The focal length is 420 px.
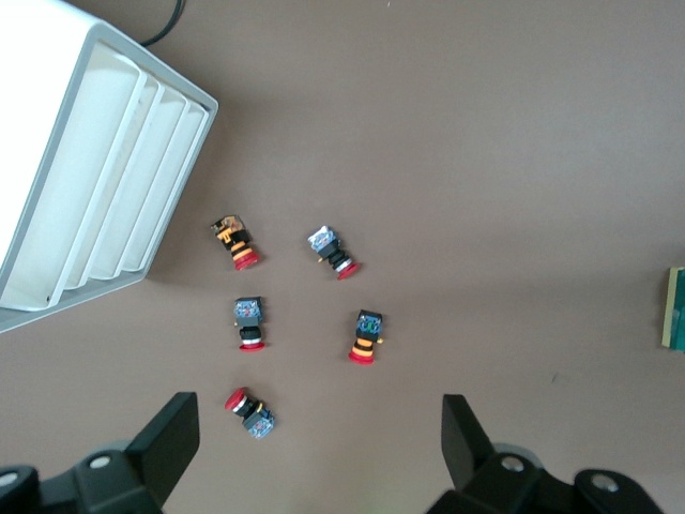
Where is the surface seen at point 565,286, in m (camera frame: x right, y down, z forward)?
(0.331, 0.037, 0.622)

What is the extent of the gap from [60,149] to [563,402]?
72.8 centimetres

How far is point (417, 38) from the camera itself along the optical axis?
22.69 inches

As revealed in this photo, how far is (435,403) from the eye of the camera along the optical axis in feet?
2.138

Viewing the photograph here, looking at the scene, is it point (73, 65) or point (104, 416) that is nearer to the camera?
point (73, 65)

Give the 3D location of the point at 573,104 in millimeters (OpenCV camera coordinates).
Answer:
(323, -224, 585)

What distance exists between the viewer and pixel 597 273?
61.8cm

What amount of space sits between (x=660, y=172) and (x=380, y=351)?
1.596 ft

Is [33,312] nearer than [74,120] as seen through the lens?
No

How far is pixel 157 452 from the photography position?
119 millimetres

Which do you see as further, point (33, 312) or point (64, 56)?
point (33, 312)

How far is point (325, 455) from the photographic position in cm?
66.7

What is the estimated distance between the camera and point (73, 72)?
0.313m

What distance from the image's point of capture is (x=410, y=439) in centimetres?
66.1

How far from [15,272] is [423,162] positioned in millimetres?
493

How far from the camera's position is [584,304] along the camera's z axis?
0.625 m

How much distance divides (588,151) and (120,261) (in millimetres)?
665

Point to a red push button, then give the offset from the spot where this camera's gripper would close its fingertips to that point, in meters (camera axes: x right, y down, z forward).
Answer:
(250,413), offset (-0.136, 0.173, 0.475)
